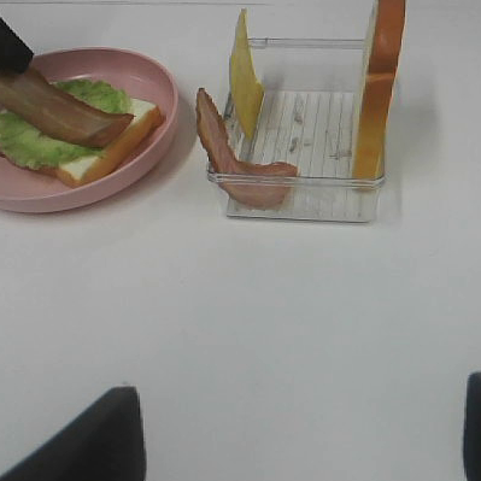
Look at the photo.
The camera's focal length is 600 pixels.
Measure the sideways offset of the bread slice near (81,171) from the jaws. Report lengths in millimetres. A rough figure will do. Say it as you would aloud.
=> left by one hundred sixty-three millimetres
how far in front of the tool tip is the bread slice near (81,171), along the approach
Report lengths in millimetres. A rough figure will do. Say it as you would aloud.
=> three hundred eighty-five millimetres
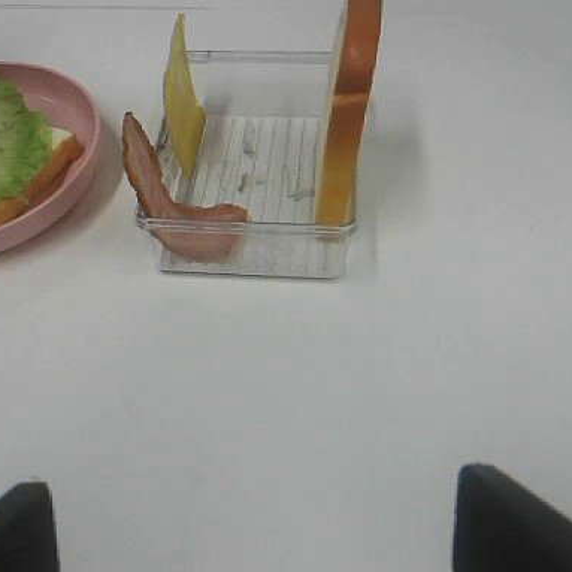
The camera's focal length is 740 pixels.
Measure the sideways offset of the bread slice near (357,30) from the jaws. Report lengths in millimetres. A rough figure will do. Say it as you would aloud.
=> right by seventy-one millimetres
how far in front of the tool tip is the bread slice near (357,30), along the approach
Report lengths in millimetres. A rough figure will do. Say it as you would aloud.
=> three hundred forty-five millimetres
